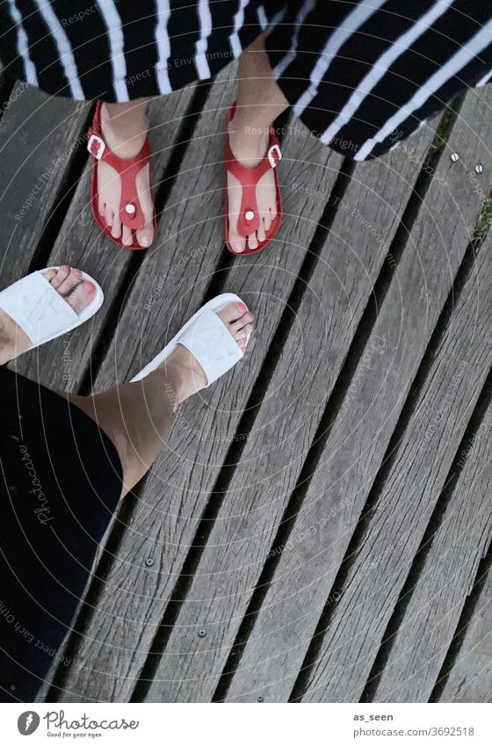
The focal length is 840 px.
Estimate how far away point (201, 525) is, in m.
1.411
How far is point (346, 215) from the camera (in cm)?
142.0
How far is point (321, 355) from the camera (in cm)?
142.4
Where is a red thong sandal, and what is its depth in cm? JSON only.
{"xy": [250, 191], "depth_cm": 138.2}
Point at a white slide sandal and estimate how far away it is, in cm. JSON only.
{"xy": [204, 341], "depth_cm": 141.2}
